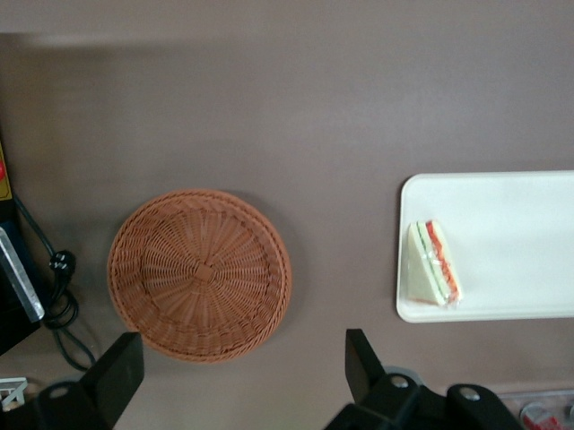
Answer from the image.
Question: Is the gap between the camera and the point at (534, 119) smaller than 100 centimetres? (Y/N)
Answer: Y

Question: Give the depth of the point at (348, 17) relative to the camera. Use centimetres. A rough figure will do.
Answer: Approx. 53 centimetres

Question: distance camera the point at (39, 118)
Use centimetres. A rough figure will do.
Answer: Approx. 55 centimetres

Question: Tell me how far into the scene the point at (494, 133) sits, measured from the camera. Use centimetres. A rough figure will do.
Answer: Approx. 57 centimetres

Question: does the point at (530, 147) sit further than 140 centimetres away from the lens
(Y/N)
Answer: N

